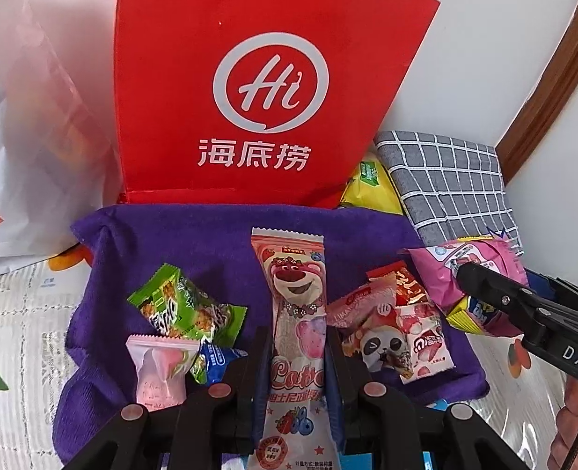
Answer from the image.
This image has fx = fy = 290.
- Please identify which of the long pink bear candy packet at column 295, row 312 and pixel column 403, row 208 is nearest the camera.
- The long pink bear candy packet at column 295, row 312.
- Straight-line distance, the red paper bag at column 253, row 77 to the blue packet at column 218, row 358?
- 191 mm.
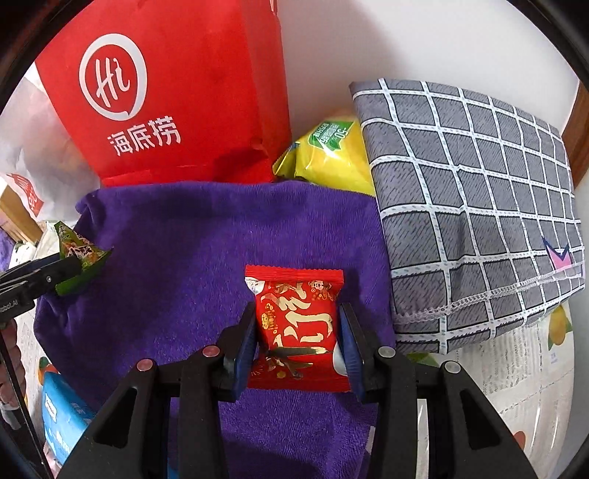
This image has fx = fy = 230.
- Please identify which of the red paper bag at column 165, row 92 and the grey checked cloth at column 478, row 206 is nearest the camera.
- The red paper bag.
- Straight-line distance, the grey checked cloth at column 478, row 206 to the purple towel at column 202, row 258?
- 232 mm.
